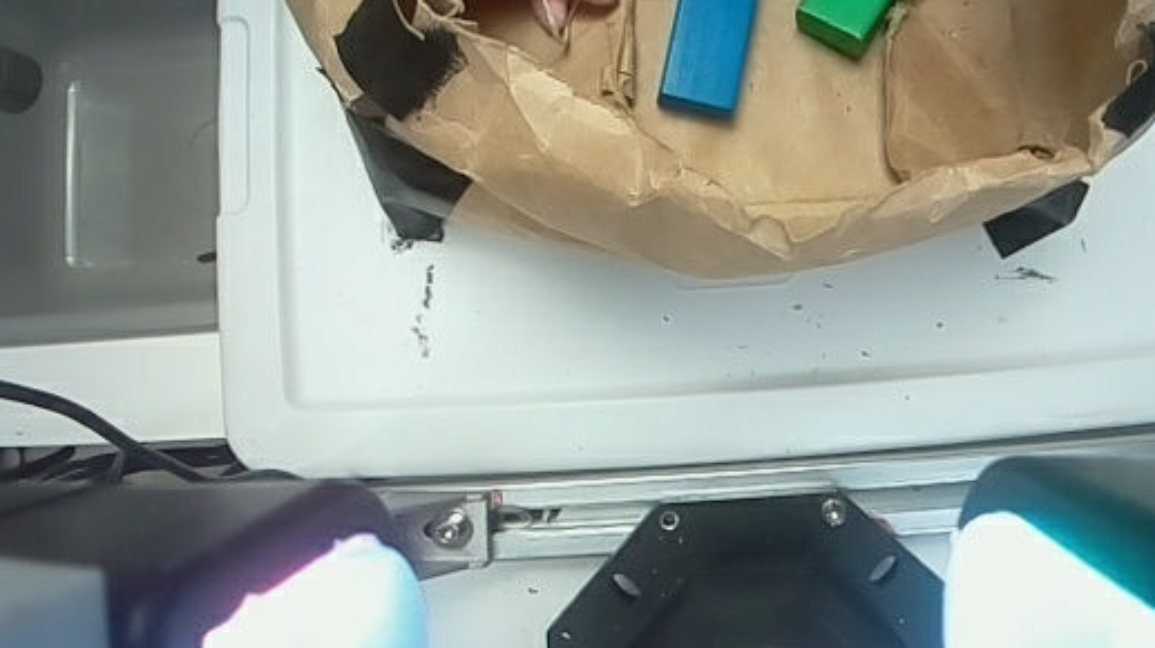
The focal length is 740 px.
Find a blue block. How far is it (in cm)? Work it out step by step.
Pixel: (711, 32)
Endpoints: (675, 27), (749, 42)
Apparent span = sqrt((749 - 675)^2 + (42 - 27)^2) = 76 px
Actual span: about 2.9 cm
Depth = focal length * actual span / apparent span = 740 * 2.9 / 76 = 28.2 cm
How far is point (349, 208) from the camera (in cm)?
29.6
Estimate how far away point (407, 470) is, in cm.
28.8
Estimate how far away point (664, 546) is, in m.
0.269
